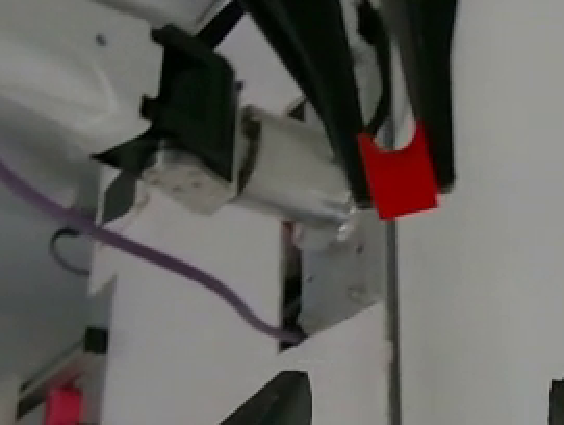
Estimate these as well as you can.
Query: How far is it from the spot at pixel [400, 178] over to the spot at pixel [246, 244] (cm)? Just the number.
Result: 48.8
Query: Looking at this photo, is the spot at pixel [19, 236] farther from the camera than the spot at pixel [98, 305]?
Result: Yes
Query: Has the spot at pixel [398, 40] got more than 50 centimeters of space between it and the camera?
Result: No
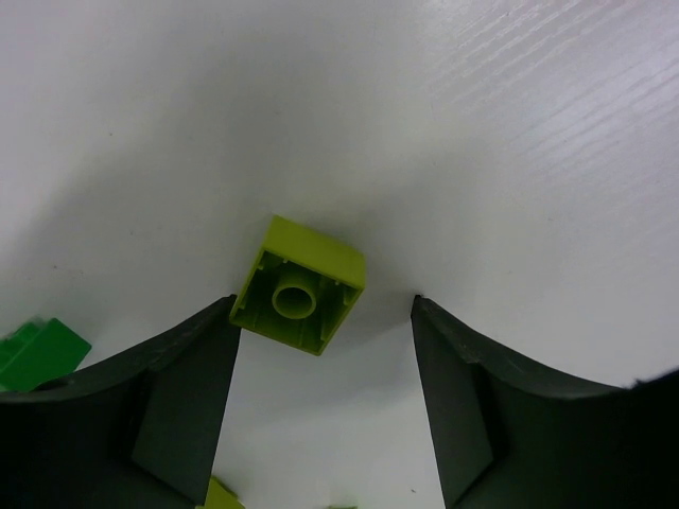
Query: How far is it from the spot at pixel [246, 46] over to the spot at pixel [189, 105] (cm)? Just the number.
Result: 2.3
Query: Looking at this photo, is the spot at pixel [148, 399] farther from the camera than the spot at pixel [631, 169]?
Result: No
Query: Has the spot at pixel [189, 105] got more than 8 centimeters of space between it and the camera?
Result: Yes
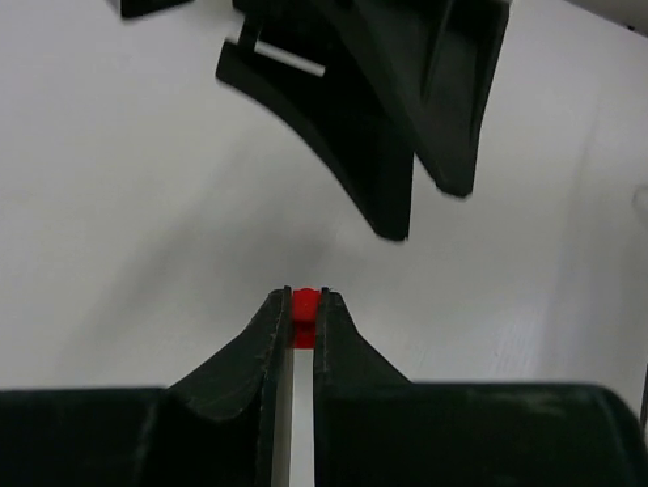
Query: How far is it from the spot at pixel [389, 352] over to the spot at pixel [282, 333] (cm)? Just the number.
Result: 30.3
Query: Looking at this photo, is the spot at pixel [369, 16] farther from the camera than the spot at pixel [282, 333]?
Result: Yes
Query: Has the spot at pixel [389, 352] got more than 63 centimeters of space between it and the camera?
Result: No
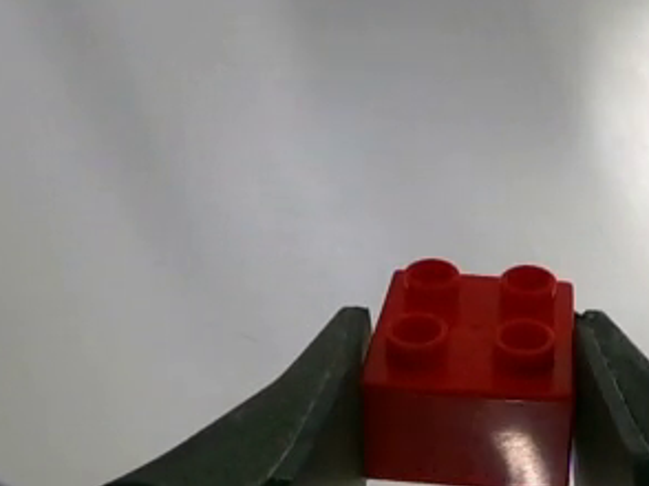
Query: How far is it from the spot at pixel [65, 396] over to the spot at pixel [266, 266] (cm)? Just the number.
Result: 8.8
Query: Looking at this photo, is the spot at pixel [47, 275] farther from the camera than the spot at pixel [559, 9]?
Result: Yes
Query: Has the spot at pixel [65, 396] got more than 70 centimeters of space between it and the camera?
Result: No
